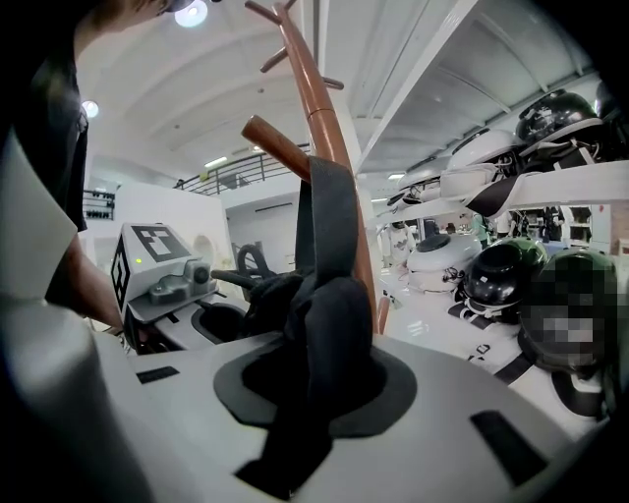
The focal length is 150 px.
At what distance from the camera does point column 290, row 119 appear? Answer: Roughly 3678mm
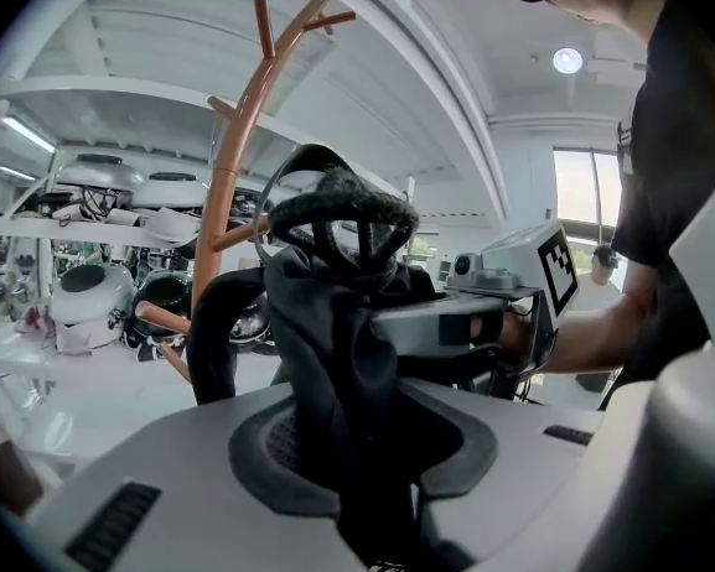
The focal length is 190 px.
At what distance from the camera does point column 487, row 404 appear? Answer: Roughly 63mm
